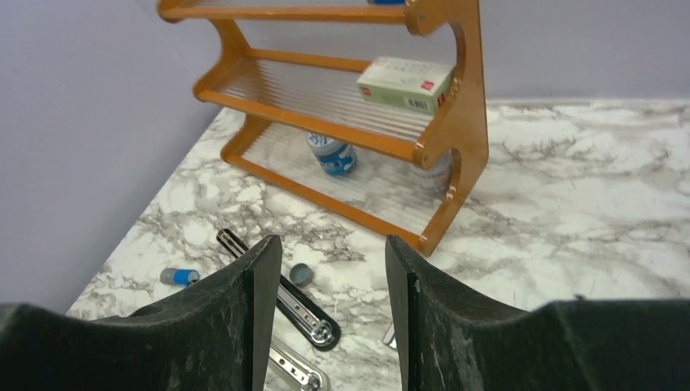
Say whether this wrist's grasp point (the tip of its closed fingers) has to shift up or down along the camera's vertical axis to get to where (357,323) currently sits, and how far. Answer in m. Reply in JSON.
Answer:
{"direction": "down", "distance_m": 0.145}

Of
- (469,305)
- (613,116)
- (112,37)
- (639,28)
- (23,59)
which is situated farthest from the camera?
(112,37)

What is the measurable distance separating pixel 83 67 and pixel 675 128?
993mm

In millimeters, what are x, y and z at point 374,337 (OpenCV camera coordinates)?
(35, 175, 440)

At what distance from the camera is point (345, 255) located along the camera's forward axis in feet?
1.725

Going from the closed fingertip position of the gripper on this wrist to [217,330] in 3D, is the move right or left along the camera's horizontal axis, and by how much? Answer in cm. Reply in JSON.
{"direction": "left", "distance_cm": 2.3}

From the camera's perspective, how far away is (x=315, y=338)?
454 mm

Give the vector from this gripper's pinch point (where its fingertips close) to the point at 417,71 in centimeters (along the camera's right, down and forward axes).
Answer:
(8.8, -16.7, 26.4)

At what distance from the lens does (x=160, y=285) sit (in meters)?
0.623

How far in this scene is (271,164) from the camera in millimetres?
710

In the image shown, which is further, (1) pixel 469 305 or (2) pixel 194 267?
(2) pixel 194 267

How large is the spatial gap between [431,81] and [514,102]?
27.1 cm

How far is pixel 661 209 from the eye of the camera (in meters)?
0.411

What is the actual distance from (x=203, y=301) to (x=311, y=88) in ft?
1.664

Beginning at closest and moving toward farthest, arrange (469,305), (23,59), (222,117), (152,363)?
1. (152,363)
2. (469,305)
3. (23,59)
4. (222,117)

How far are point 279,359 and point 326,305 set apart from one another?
9.1cm

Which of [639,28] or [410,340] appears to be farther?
[639,28]

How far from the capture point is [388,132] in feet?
1.404

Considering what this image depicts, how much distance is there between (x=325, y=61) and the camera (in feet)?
1.838

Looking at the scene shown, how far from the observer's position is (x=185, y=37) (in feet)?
2.585

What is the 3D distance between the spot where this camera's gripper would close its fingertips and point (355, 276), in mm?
364

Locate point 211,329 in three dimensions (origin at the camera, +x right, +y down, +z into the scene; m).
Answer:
(-0.028, 0.027, 0.072)

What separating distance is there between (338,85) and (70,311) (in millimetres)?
659

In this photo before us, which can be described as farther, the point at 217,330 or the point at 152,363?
the point at 217,330

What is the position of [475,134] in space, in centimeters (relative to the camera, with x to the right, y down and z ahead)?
(16.8, -8.2, 46.0)

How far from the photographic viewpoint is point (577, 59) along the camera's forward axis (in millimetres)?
503

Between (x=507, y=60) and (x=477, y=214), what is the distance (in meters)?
0.252
